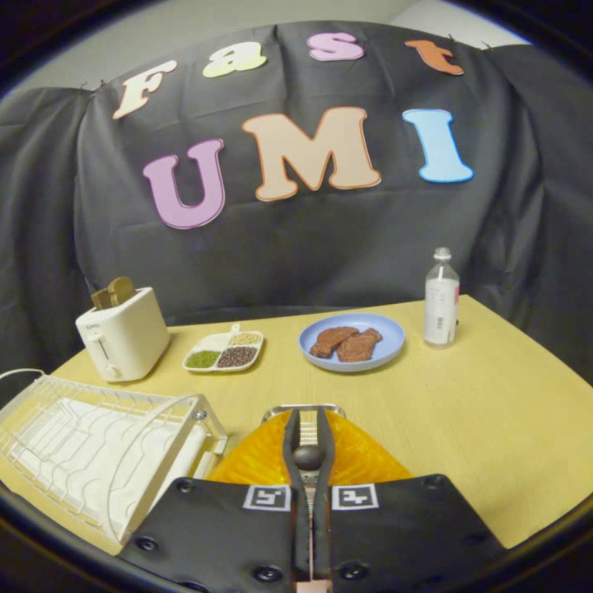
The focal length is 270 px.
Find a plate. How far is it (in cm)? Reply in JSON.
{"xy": [350, 319], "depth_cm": 59.2}
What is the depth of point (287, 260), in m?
0.80
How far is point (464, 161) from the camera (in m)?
0.63
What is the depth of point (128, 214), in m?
0.76
